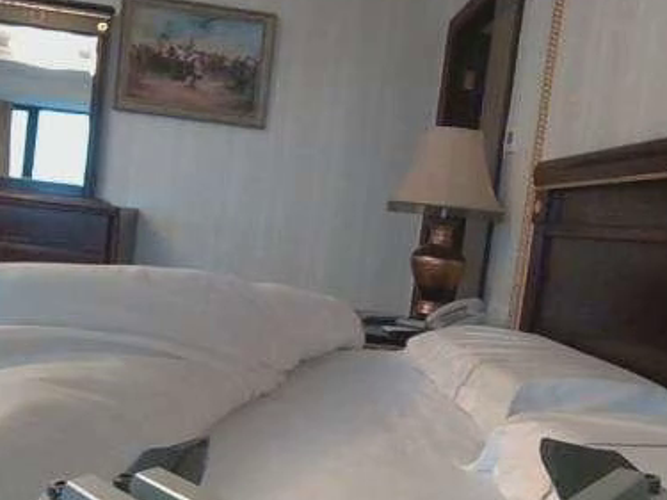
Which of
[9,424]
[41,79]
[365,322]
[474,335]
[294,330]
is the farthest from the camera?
[41,79]

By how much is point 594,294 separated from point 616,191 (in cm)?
26.5

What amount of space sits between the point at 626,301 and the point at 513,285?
807 mm

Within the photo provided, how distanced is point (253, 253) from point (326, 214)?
1.489ft

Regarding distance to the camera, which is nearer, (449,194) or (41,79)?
(449,194)

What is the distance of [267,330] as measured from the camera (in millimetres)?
1273

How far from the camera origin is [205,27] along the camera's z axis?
3.753 m

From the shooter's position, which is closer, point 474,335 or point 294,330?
point 294,330

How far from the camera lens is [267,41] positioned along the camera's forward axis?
149.21 inches

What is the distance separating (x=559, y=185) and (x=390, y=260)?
195.0 cm

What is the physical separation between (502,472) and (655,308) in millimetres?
718

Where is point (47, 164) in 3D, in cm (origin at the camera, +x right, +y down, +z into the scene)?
(-149.2, -44.2, 368.5)

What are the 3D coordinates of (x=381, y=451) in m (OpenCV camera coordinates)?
(0.076, 0.318, 1.083)

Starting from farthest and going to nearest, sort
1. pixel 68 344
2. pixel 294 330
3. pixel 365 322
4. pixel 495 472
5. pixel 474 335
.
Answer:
pixel 365 322 → pixel 474 335 → pixel 294 330 → pixel 495 472 → pixel 68 344

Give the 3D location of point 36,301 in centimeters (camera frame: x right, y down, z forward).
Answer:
(-34.9, 6.1, 82.2)

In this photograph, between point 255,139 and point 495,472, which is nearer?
point 495,472

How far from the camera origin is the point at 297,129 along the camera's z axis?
12.572 ft

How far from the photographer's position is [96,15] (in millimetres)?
3645

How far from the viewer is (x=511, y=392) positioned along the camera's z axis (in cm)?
125.5

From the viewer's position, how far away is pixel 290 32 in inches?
149.79

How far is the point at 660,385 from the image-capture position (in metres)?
1.430

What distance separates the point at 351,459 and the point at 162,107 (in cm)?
306.7

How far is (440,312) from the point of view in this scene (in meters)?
2.348
